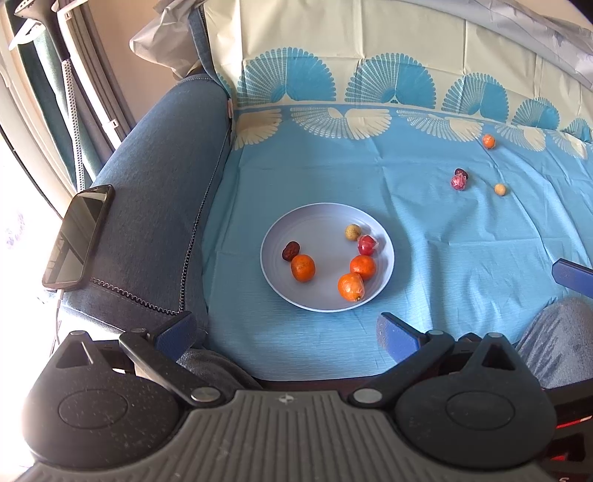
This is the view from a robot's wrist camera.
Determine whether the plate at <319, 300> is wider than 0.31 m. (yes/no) no
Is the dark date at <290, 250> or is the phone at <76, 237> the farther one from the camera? the dark date
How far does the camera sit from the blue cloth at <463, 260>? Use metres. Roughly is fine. approximately 0.39 m
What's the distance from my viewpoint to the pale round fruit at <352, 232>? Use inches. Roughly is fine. approximately 17 in
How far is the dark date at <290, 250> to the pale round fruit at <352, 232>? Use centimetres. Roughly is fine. approximately 10 cm
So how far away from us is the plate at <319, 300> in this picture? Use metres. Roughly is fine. approximately 0.37 m
